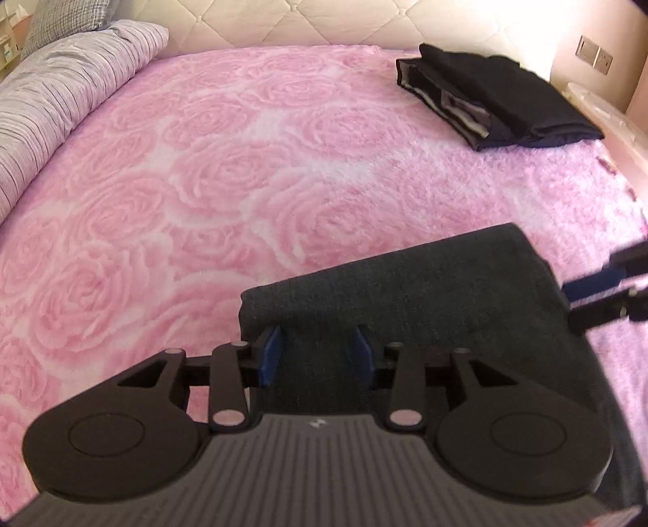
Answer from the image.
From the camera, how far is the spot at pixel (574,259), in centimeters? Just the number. 26.5
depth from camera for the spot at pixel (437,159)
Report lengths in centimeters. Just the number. 35.1
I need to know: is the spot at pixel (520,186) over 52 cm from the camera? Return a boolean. False
